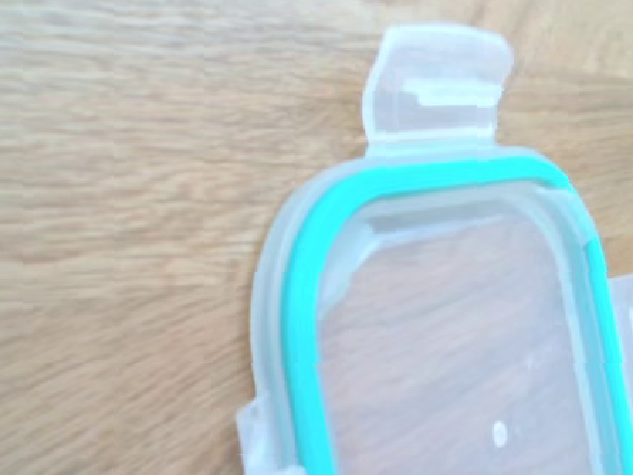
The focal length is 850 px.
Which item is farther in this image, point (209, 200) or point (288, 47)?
point (288, 47)

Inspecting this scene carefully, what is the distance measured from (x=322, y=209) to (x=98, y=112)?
0.151 ft

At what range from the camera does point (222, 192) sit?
15.1cm

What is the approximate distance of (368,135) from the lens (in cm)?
18.4

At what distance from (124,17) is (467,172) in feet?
0.291

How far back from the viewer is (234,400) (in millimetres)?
147

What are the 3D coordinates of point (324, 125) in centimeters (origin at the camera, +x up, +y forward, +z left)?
(2.3, 17.4, -0.2)

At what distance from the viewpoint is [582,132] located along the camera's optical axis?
10.19 inches

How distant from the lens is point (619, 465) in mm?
240

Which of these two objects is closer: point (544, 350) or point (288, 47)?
point (288, 47)

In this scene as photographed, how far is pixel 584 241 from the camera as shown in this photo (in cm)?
23.6

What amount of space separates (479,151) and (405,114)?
0.026 metres

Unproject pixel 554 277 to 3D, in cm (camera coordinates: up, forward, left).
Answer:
(-1.1, 23.2, -6.4)

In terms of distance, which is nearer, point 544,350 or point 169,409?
point 169,409

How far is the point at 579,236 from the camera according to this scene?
0.772 ft

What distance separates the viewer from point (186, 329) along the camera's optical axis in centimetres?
14.2

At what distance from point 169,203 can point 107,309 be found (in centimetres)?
2.2

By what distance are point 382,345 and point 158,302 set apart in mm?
57

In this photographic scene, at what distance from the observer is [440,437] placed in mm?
188

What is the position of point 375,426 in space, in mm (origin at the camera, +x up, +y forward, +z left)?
(-38, 173, -12)

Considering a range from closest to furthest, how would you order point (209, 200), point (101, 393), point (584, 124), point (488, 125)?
point (101, 393), point (209, 200), point (488, 125), point (584, 124)

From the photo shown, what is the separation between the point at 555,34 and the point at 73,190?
17.3 centimetres

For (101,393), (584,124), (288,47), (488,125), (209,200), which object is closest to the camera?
(101,393)
